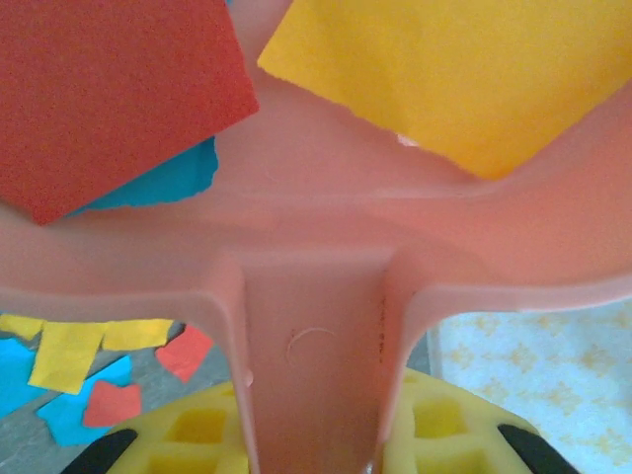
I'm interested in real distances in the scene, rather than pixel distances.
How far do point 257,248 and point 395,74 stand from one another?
41 mm

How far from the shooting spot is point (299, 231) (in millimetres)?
68

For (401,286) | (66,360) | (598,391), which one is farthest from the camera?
(598,391)

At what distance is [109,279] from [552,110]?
3.26 inches

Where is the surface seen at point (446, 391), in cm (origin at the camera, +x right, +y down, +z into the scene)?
(2.6, 2.9, 7.3)

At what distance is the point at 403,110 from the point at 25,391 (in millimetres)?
367

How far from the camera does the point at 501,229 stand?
6.9 cm

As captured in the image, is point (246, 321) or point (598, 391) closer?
point (246, 321)

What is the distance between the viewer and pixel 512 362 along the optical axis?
0.791 metres

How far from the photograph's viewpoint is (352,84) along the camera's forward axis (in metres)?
0.072

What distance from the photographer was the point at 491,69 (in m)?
0.070

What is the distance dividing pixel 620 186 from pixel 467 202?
25 millimetres

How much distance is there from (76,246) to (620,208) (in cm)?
9.1

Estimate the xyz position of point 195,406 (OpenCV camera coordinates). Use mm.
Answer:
(-22, 31, 72)

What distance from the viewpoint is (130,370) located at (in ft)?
1.204

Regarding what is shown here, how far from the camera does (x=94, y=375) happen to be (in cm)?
34.2

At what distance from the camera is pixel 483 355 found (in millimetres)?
833

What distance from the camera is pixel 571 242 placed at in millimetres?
64

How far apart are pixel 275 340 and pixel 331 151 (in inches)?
1.48

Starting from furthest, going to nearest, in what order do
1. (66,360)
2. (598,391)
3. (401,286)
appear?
(598,391) > (66,360) > (401,286)

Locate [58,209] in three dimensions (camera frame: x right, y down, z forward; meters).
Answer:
(-0.043, -0.005, 0.066)

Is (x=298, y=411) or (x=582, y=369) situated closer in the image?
(x=298, y=411)

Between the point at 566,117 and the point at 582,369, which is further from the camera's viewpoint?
the point at 582,369
